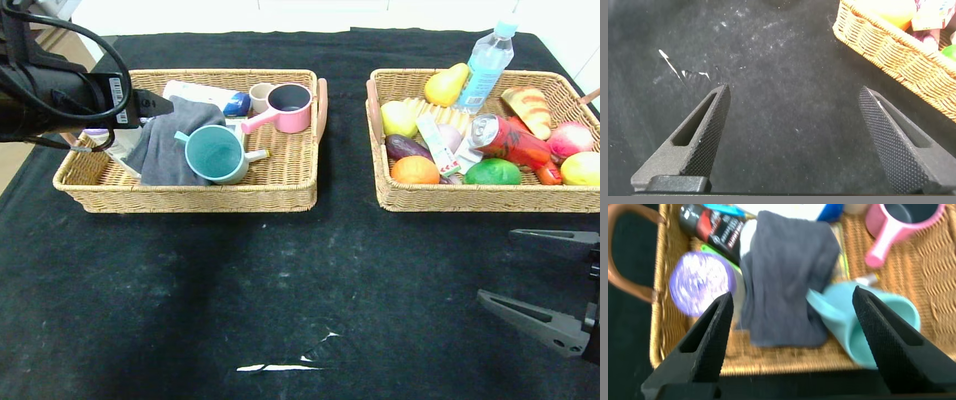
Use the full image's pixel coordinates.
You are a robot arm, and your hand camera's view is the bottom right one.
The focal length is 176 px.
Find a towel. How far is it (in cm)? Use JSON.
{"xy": [784, 286], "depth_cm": 21.5}
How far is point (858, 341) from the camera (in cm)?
19.7
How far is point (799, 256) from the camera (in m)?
0.206
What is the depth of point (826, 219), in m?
0.265
